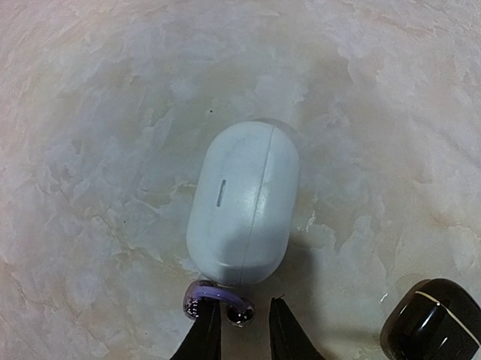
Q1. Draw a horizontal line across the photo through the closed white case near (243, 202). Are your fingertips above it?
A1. No.

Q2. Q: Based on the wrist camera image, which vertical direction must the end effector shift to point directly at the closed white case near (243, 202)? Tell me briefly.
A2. Shift up.

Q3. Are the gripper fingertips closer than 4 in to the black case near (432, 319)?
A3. yes

